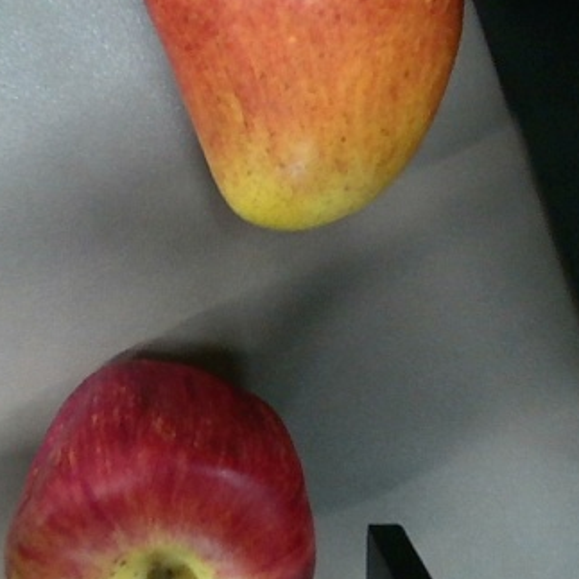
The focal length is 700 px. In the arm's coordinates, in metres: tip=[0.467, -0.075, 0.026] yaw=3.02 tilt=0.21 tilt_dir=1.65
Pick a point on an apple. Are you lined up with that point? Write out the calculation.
Apple: pixel (162, 540)
Where the gripper would land: (166, 542)
Gap right in the image ≈ 0.000 m
Gap up in the image ≈ 0.018 m
Image right, in the arm's axes = (cos(yaw), sin(yaw)) = (cos(3.02), sin(3.02)) = (-0.993, 0.121)
Image up, in the arm's axes = (-sin(yaw), cos(yaw)) = (-0.121, -0.993)
Move = gap right * image right + gap up * image up = 0.000 * (-0.993, 0.121) + 0.018 * (-0.121, -0.993) = (-0.002, -0.018) m
Target = tip + move = (0.467, -0.075) + (-0.002, -0.018) = (0.465, -0.093) m
Length of the move = sqrt((-0.002)^2 + (-0.018)^2) = 0.018 m
Lined up (within 0.02 m)? 0.018 < 0.02, so yes
